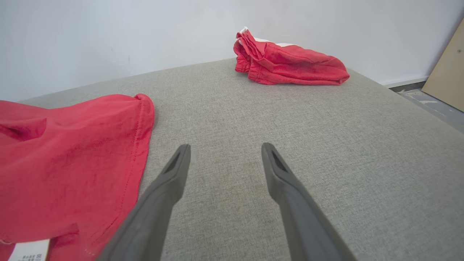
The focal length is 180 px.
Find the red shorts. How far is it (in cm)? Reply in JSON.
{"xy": [290, 61], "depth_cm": 26.6}
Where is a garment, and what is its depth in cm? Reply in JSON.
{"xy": [73, 163], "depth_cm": 15.7}
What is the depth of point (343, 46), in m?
0.642
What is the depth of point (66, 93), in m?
0.349
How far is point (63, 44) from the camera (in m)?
0.459
